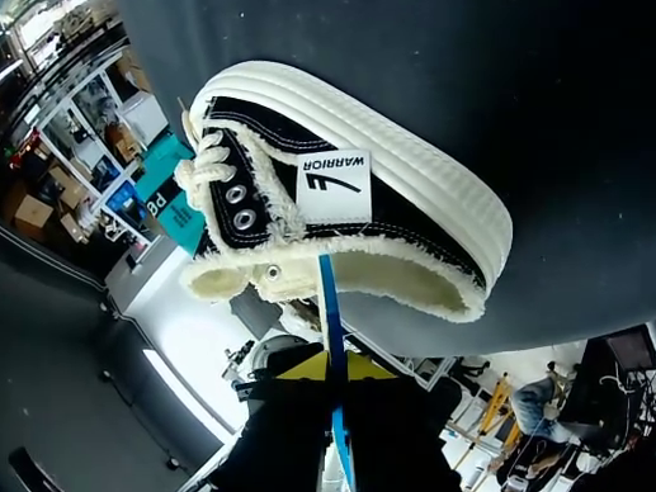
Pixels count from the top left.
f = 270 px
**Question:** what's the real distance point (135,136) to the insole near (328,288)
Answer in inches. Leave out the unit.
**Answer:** 64.3

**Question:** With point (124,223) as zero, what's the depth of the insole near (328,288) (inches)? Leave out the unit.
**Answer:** -91.2

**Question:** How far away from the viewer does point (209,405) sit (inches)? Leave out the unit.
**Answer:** 99.9

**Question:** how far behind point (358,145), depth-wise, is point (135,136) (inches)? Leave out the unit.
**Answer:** 40.1

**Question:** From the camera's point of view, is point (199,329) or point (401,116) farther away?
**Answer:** point (199,329)

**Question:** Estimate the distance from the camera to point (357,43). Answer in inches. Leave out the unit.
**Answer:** 3.9

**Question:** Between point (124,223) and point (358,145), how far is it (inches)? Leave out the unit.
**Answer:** 130.3

